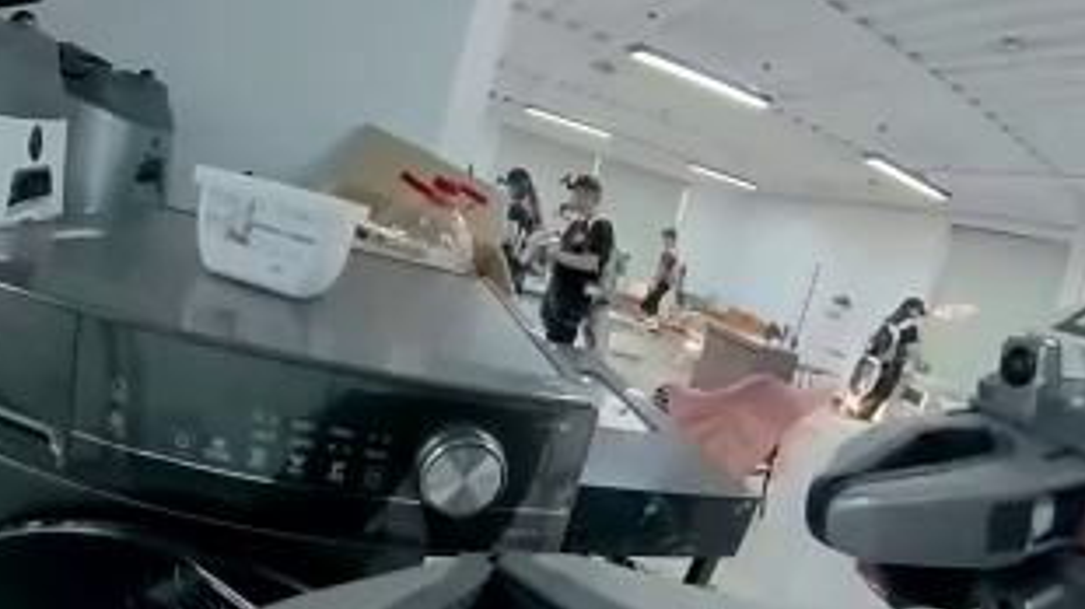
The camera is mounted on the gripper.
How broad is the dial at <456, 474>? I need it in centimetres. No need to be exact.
7 centimetres
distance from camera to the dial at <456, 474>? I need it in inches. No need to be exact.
14 inches
